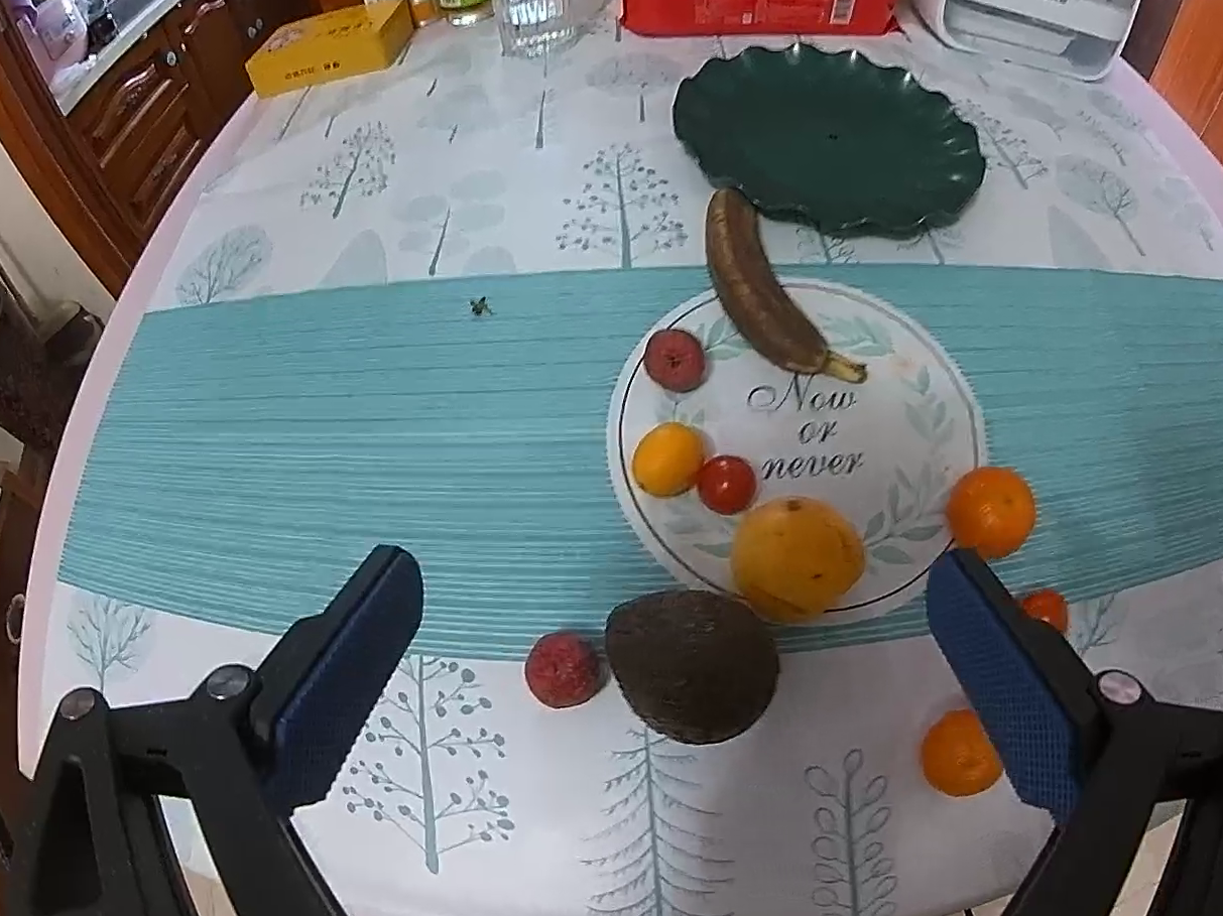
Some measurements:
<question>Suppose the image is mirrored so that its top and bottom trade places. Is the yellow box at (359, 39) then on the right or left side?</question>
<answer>left</answer>
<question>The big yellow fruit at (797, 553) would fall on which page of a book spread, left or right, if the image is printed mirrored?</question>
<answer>left</answer>
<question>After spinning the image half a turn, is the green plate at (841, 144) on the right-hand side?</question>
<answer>no</answer>
